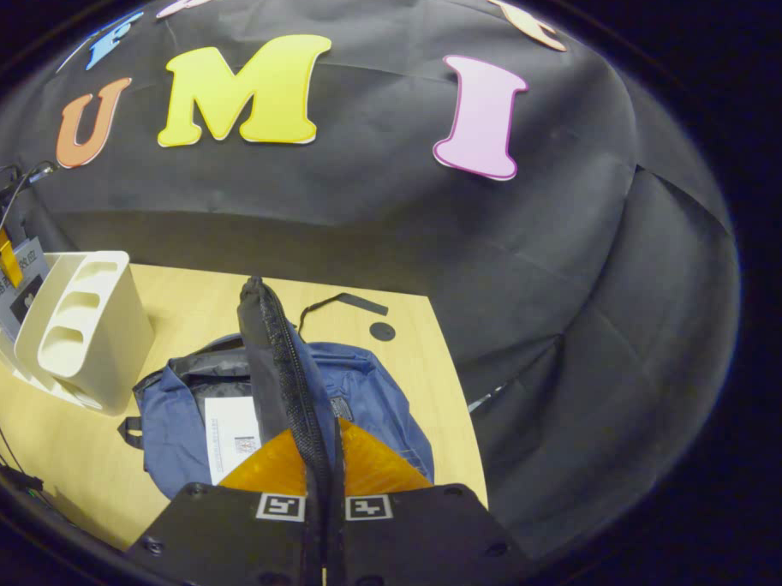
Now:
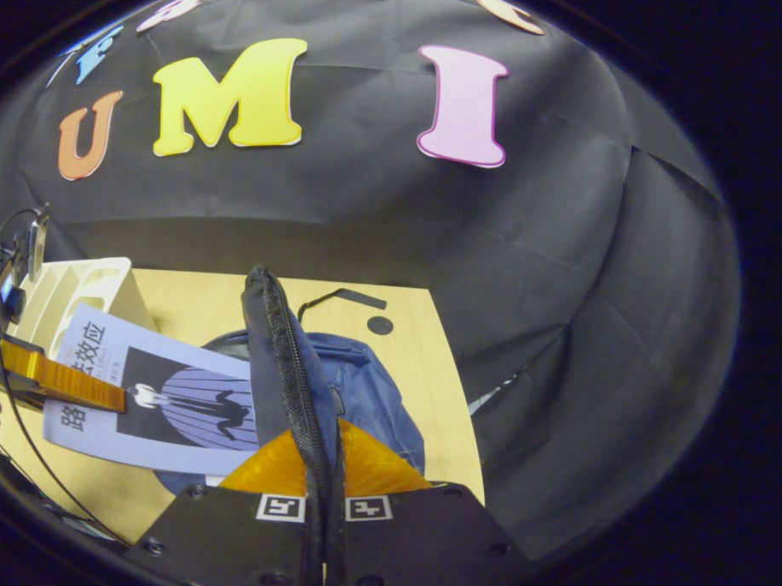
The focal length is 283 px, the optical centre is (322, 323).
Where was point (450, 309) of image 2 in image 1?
[450, 317]
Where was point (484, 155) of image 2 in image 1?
[497, 168]
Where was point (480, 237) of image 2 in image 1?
[483, 247]
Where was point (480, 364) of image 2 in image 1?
[477, 371]
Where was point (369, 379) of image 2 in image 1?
[376, 386]
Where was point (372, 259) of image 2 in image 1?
[375, 264]
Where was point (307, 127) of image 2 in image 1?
[322, 126]
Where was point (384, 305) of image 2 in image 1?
[385, 311]
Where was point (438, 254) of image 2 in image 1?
[442, 262]
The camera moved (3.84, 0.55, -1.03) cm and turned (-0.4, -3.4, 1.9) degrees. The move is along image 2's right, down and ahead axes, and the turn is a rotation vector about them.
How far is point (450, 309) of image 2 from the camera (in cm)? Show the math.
Same point in image 1: (450, 317)
Lens distortion: too large to triangulate
Depth ≈ 67.9 cm
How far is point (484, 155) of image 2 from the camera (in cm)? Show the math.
Same point in image 1: (497, 168)
Lens distortion: too large to triangulate
Depth ≈ 36.5 cm
